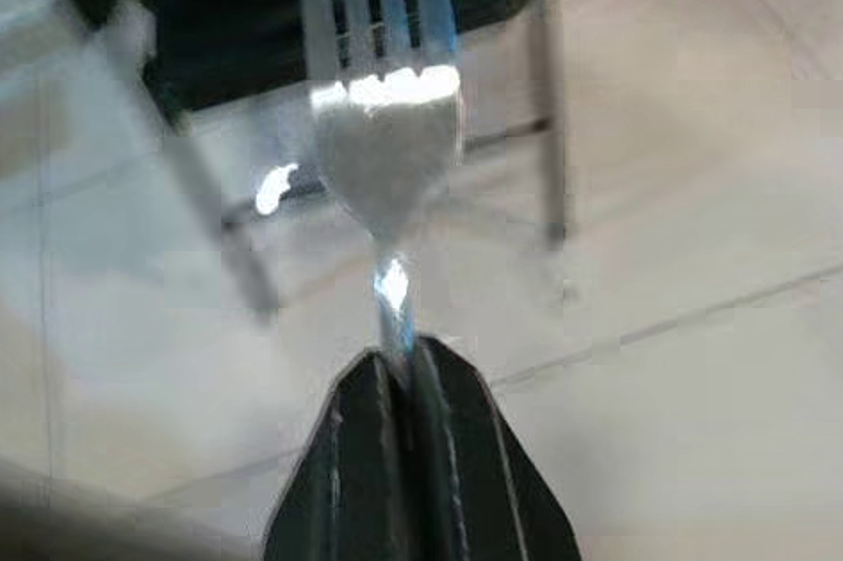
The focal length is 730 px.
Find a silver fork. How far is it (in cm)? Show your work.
Position in the image: (389, 111)
Endpoints: (314, 120), (461, 106)
Size in the image = sqrt((461 - 314)^2 + (120 - 106)^2) = 148 px
Physical size: about 2.4 cm
Depth = focal length * physical size / size in the image = 730 * 2.4 / 148 = 11.8 cm
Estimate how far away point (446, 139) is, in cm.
11.5
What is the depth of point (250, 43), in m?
0.766
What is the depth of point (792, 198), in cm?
83.9
